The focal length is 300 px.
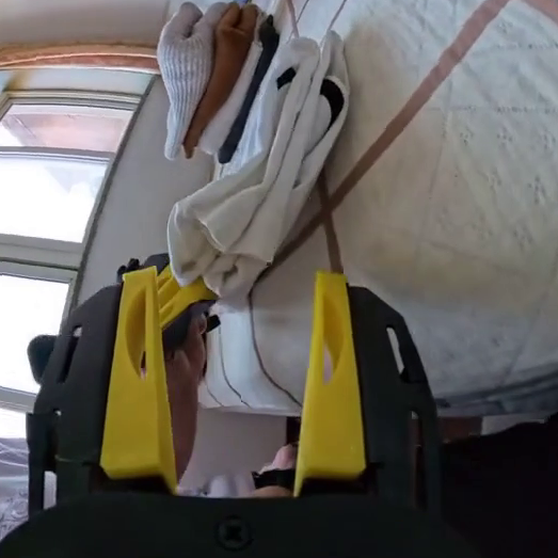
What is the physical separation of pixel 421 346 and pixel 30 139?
2.505 m

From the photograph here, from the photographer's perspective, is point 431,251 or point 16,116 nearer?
point 431,251

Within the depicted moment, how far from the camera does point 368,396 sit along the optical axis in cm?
7.3

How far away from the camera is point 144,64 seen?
5.169 feet

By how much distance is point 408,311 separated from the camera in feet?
0.478

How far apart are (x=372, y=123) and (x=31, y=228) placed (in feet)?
5.885

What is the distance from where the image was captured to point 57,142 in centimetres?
158.3

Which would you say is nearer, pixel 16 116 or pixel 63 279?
pixel 63 279

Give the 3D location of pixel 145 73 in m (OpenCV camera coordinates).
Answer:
(-0.856, -1.449, 1.664)

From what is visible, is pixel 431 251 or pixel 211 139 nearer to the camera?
pixel 431 251

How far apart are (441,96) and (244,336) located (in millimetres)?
339

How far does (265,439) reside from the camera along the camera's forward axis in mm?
1109

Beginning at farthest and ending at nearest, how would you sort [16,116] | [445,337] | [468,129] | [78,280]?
[16,116], [78,280], [445,337], [468,129]

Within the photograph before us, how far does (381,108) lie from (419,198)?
0.071 metres

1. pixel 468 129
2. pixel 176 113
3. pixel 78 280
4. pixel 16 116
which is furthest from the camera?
pixel 16 116

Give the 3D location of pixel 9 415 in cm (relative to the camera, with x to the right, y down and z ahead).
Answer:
(-124.6, 61.1, 91.3)

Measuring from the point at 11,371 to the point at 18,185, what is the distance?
1.128 metres

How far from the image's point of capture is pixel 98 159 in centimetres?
153.6

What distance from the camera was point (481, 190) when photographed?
105 mm

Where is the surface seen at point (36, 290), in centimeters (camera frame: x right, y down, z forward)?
(-122.1, 2.9, 119.2)

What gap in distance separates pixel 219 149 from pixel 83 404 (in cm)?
77.7

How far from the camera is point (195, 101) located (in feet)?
1.925

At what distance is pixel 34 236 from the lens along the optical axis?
1262 mm
